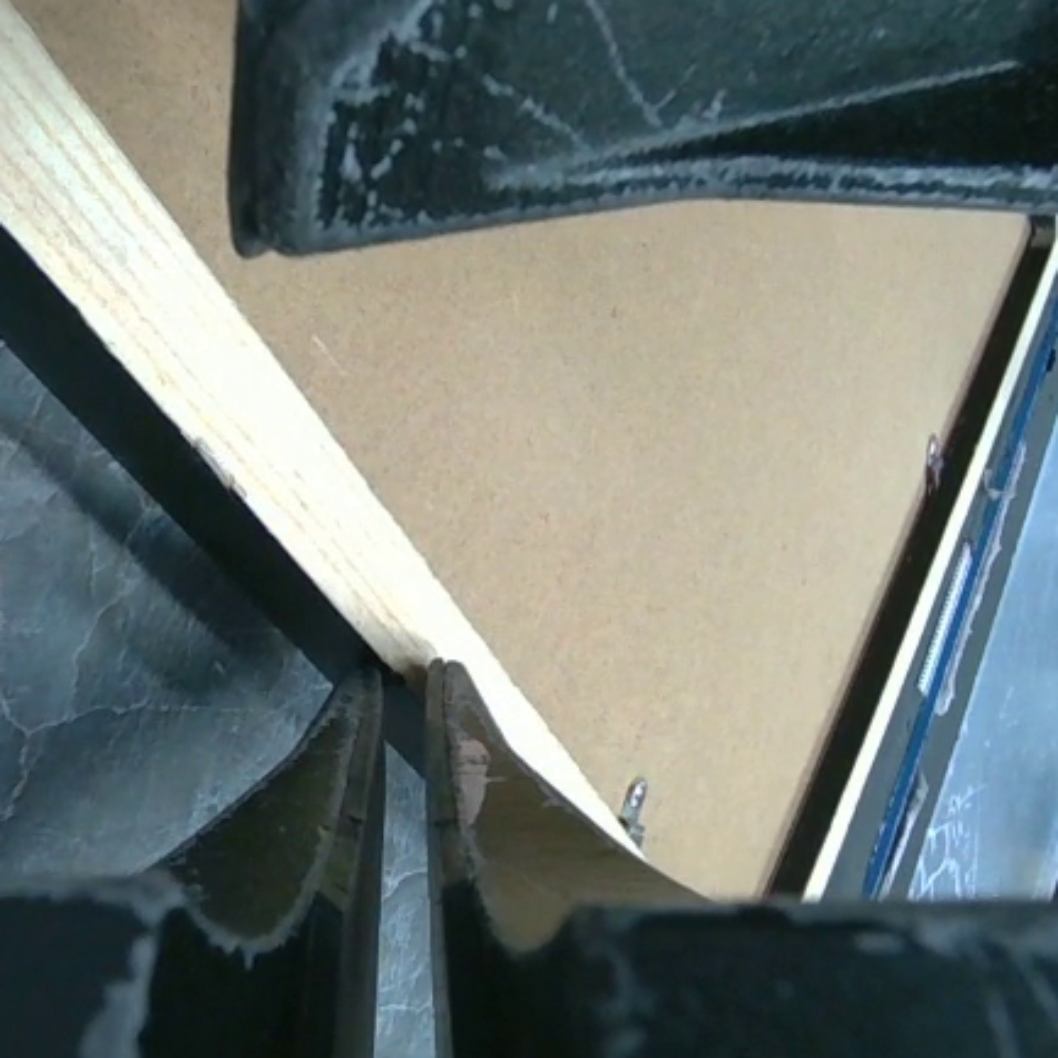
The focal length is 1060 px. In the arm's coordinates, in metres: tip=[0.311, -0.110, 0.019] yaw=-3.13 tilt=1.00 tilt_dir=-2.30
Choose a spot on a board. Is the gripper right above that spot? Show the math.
Board: pixel (568, 431)
Going straight down, the gripper lands at: (325, 663)
Offset right in the image: about 0.048 m
Offset up in the image: about 0.031 m
Image right, in the arm's axes = (cos(yaw), sin(yaw)) = (cos(-3.13), sin(-3.13)) = (-1.000, -0.012)
Image up, in the arm's axes = (-sin(yaw), cos(yaw)) = (0.012, -1.000)
Move = offset right * image right + offset up * image up = 0.048 * (-1.000, -0.012) + 0.031 * (0.012, -1.000) = (-0.048, -0.032) m
Target = tip + move = (0.311, -0.110) + (-0.048, -0.032) = (0.263, -0.142) m
Length of the move = sqrt((-0.048)^2 + (-0.032)^2) = 0.058 m
Lined up (within 0.02 m)? 0.058 >= 0.02, so no
